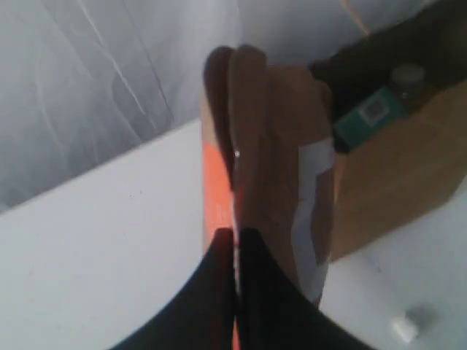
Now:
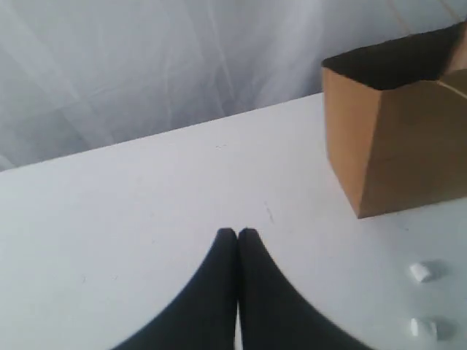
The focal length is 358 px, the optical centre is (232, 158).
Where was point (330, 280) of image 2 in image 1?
out of view
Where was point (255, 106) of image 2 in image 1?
[174, 116]
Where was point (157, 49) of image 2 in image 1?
[17, 75]
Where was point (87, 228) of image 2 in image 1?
out of view
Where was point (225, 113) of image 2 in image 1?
[138, 134]
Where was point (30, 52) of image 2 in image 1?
out of view
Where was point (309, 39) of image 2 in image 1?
[223, 29]
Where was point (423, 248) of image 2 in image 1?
[403, 290]
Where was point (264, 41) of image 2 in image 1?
[167, 39]
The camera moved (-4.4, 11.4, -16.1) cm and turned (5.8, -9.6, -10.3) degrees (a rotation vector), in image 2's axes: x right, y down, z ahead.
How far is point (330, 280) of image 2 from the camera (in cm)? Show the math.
In image 1: out of view, so can't triangulate
Depth ≈ 54.7 cm
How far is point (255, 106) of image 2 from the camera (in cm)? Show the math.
In image 1: (174, 116)
Lens distortion: small
Without the rotation = (174, 116) rotated by (-5.8, 9.6, 10.3) degrees = (239, 148)
Shift in y = 148 - 106 = 42 px
Pixels from centre = 148 - 158 = -10 px
Depth = (focal length * move down - pixels from centre * move ahead) / shift = (358 * 11.4 - (-10) * (-16.1)) / 42 = (4081.2 - 161) / 42 = 3920.2 / 42 = 93.3 cm
